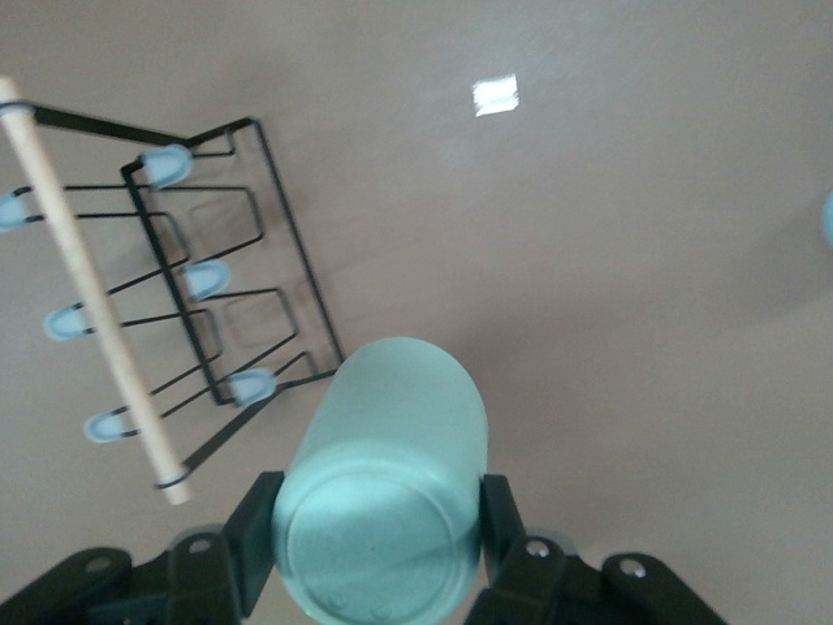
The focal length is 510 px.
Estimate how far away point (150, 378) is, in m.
0.484
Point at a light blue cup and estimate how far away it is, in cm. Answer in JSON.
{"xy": [378, 537], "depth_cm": 12.6}
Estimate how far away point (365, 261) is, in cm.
43.3
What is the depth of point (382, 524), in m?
0.125
